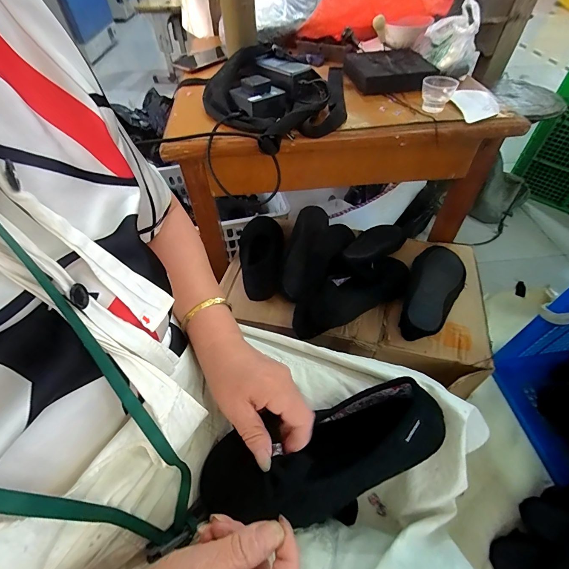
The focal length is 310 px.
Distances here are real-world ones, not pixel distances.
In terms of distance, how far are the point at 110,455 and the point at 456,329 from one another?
0.597 meters

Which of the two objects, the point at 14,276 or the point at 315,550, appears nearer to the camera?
the point at 14,276

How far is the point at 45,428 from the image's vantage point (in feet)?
0.588

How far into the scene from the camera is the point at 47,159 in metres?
0.182

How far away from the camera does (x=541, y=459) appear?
2.341ft

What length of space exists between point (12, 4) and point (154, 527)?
1.239ft

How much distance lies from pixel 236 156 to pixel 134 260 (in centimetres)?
37.2

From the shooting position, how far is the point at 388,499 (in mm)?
354

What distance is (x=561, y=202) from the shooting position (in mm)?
1234

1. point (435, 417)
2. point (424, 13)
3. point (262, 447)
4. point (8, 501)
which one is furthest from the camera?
point (424, 13)

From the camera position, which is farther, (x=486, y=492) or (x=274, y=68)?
(x=486, y=492)

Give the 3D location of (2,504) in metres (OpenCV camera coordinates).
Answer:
(-0.133, 0.104, 0.149)

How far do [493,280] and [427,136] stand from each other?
0.785 meters

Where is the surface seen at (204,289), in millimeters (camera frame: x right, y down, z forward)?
(-88, 5, 344)

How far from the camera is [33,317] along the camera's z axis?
0.556 feet

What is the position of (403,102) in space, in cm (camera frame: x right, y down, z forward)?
(21.6, -33.0, 56.9)

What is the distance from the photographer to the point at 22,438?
6.65 inches

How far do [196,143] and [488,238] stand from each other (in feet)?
3.582

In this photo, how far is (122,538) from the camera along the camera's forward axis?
0.258 metres

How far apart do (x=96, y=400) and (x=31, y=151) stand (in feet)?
0.504

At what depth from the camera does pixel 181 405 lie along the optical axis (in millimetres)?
249

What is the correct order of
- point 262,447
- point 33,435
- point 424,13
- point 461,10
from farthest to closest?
point 424,13
point 461,10
point 262,447
point 33,435

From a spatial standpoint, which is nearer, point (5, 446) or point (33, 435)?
point (5, 446)
